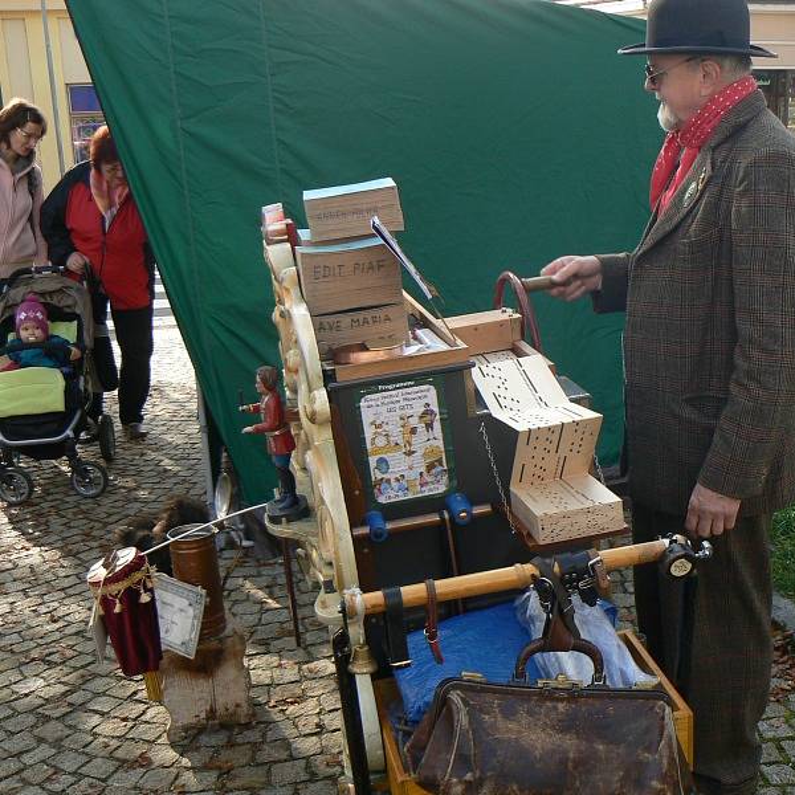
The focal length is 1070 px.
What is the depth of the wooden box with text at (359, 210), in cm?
284.8
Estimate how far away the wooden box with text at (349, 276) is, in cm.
285.4
